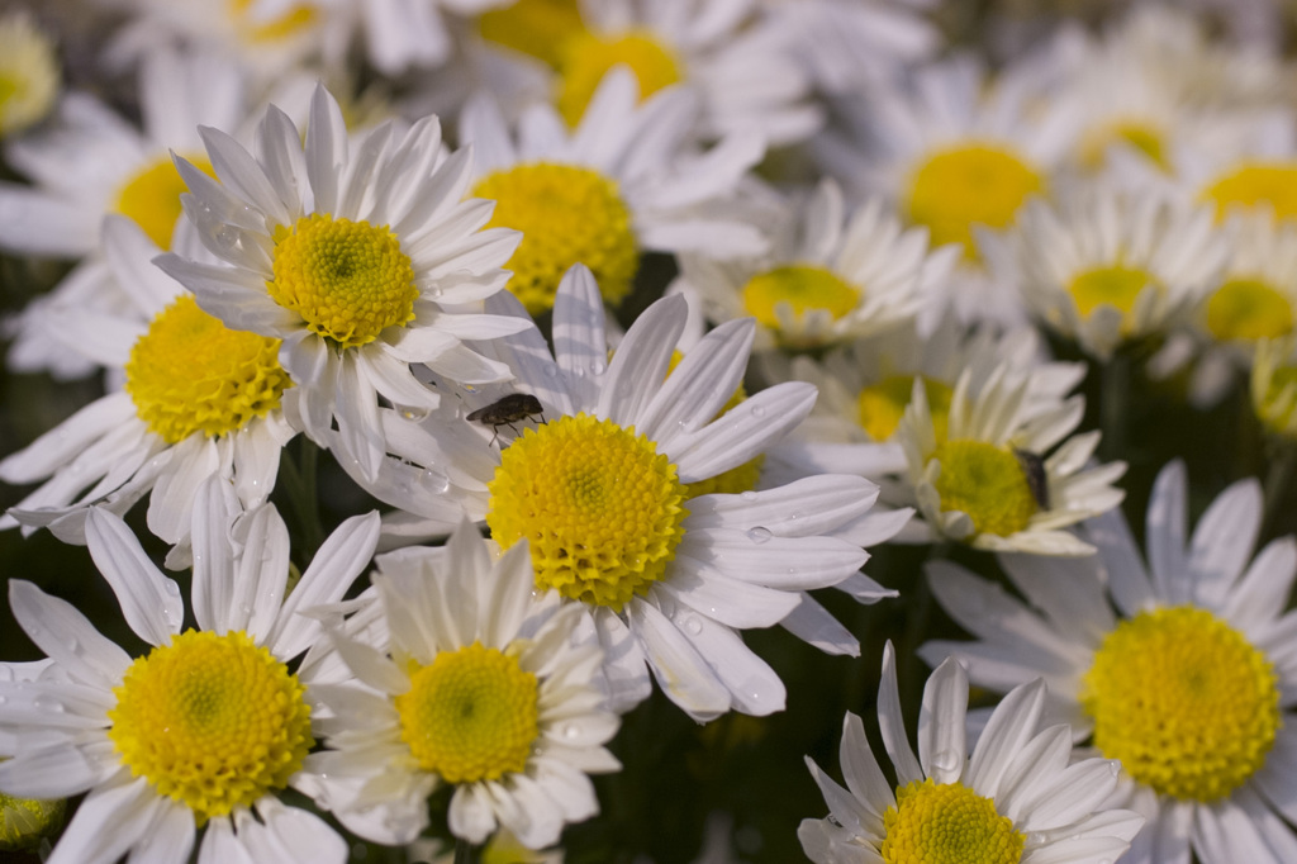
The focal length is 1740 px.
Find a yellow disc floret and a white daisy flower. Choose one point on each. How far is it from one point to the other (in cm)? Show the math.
Yellow disc floret: at (212, 721), depth: about 14.8 cm
White daisy flower: at (642, 497), depth: about 16.0 cm
Difference in the image plane: about 4.1 cm
Depth difference = 16.0 - 14.8 = 1.2 cm
Straight-line distance = sqrt(difference in the image plane^2 + depth difference^2) = sqrt(4.1^2 + 1.2^2) = 4.3 cm
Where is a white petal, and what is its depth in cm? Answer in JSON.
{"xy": [133, 579], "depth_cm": 15.7}
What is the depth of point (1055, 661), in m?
0.186
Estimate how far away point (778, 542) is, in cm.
16.1
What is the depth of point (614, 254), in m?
0.191
